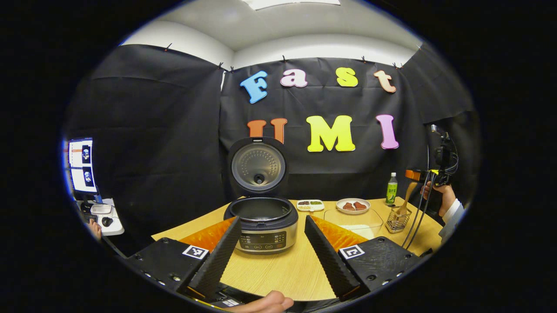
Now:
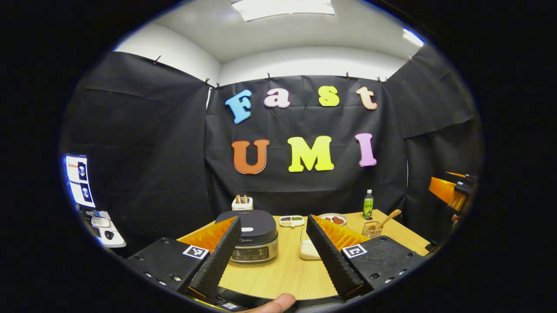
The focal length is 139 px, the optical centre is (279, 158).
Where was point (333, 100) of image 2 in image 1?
[351, 81]
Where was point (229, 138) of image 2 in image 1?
[244, 118]
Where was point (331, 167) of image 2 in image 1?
[352, 147]
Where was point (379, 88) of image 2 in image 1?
[395, 73]
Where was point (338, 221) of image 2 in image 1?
[360, 207]
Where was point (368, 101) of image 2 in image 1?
[387, 84]
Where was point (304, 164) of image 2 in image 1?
[324, 143]
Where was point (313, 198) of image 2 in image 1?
[334, 180]
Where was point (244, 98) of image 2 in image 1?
[260, 79]
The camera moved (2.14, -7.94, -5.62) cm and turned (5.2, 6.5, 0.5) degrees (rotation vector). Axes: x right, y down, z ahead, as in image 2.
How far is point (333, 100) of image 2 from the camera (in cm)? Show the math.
In image 1: (351, 81)
Lens distortion: too large to triangulate
Depth by eye ≈ 106.4 cm
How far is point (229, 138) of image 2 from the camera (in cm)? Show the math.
In image 1: (244, 118)
Lens distortion: too large to triangulate
Depth by eye ≈ 113.8 cm
